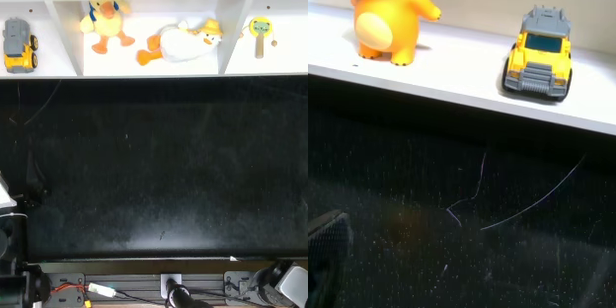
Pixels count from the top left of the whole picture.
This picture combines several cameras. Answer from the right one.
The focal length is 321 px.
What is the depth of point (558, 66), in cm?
28.0
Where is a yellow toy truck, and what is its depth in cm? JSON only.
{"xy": [541, 53], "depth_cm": 28.7}
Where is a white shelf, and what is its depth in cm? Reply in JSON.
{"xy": [471, 67], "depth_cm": 35.4}
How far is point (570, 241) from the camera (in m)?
0.29
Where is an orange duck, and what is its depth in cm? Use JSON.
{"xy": [382, 8], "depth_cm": 30.4}
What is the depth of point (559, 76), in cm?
28.1
